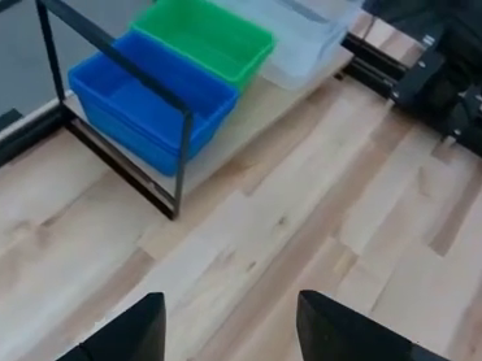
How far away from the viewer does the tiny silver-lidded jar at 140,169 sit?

No tiny silver-lidded jar visible.

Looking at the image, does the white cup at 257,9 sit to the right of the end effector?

White cup not visible.

